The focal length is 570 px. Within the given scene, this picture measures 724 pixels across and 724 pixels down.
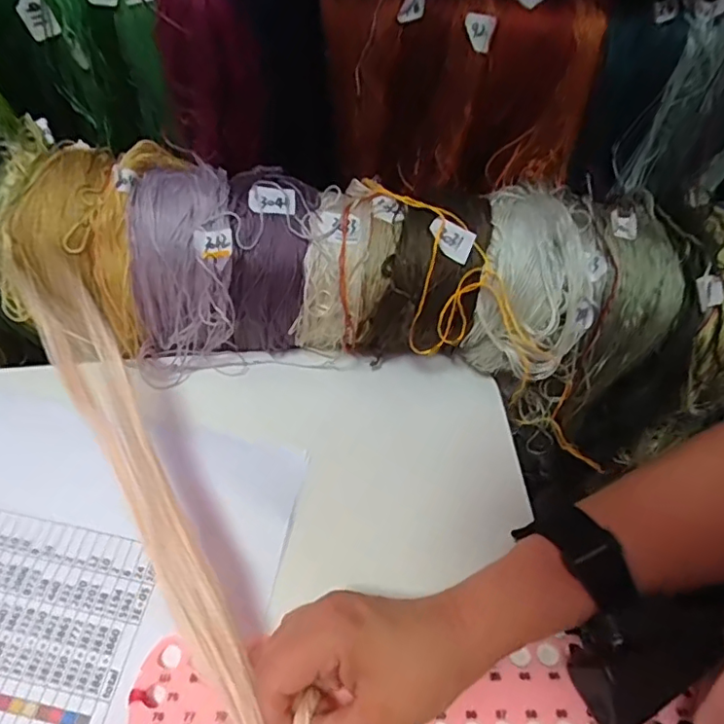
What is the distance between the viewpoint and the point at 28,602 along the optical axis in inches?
12.37

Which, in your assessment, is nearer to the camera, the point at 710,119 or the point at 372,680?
the point at 372,680

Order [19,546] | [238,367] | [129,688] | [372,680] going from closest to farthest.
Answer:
[372,680] → [129,688] → [19,546] → [238,367]

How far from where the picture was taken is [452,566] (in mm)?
348

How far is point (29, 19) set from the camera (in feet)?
1.309

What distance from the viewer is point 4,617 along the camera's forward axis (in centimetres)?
31.0

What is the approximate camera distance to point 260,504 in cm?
35.3

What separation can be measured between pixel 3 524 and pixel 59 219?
0.184m

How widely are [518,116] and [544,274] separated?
167mm

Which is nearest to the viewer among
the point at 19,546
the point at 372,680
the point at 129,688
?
the point at 372,680

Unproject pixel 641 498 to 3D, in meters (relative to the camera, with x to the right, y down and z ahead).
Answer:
(0.148, 0.072, 0.304)

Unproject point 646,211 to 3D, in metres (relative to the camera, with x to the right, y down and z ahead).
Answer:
(0.181, -0.095, 0.366)

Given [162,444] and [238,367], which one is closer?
[162,444]

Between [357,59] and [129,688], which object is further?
[357,59]

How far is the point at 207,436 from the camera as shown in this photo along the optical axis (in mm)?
373

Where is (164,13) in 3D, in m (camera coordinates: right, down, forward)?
(-0.137, -0.243, 0.394)

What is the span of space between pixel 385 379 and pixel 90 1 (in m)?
0.335

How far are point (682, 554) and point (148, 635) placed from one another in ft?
0.940

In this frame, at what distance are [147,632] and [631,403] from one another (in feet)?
1.099

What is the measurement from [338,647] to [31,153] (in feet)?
1.102

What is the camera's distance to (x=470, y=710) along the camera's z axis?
0.964ft

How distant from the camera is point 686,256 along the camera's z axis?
344mm

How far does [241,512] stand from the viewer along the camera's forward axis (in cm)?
35.1
